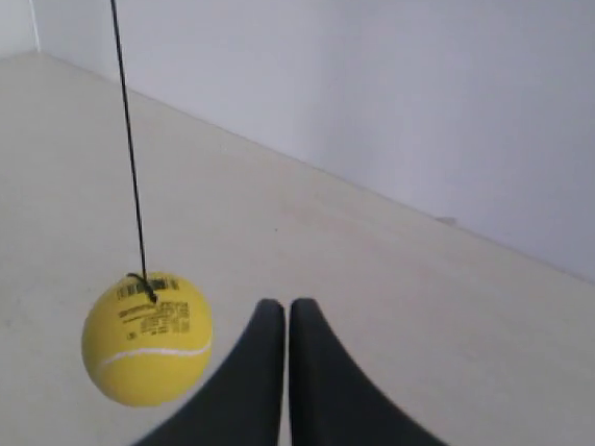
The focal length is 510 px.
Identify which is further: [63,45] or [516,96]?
[63,45]

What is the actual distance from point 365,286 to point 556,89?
0.795 ft

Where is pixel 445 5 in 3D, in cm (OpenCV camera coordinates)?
(13.7, -20.2, 47.2)

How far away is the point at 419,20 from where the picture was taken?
49.4cm

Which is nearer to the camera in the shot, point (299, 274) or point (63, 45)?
point (299, 274)

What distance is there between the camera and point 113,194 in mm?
584

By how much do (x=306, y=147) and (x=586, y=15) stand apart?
0.343 meters

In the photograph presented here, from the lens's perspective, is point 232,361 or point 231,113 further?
point 231,113

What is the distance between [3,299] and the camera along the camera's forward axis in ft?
1.427

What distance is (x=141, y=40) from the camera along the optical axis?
29.95 inches

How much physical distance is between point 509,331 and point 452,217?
160 mm

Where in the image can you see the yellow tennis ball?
(144, 370)

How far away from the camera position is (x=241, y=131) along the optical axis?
72.3cm

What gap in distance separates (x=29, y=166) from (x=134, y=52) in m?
0.265

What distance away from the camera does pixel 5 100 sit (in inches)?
30.60

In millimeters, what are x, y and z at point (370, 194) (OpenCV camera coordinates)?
(90, -35, 632)

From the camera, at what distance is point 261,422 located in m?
0.071

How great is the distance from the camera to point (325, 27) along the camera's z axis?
56.2cm
